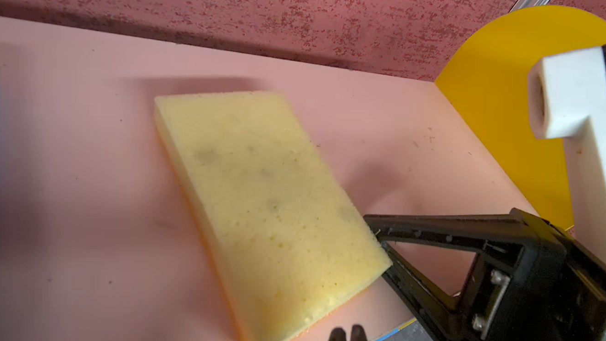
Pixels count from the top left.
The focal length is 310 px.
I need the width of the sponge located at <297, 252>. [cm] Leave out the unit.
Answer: 6.9
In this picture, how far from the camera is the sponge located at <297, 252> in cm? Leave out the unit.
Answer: 13.1
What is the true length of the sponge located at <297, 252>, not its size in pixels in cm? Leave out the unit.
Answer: 11.6
